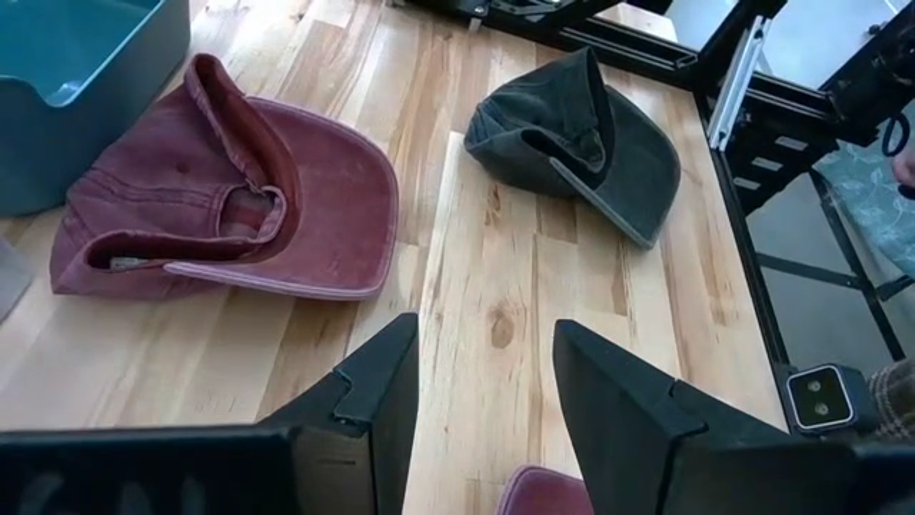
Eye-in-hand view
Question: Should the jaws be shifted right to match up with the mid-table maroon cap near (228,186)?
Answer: no

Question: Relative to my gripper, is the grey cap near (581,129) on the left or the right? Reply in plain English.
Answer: For alignment with the grey cap near (581,129), the direction of travel is right.

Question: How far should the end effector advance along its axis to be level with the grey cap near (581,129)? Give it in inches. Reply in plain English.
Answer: The gripper's remaining advance to be level with the grey cap near (581,129) is 16.0 inches.

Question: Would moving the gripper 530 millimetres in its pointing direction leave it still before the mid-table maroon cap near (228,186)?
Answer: no

